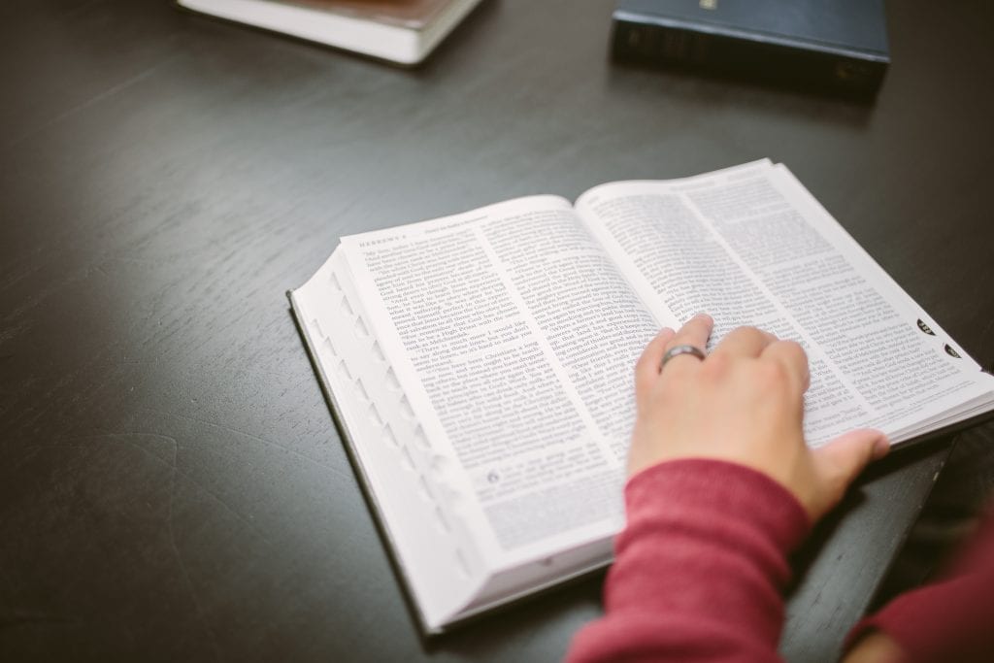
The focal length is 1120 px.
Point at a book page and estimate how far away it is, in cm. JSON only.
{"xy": [512, 364], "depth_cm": 59.8}
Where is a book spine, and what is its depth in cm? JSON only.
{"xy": [745, 57], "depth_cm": 83.9}
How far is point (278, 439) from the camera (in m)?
0.592
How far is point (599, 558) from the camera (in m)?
0.548
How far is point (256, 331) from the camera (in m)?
0.644
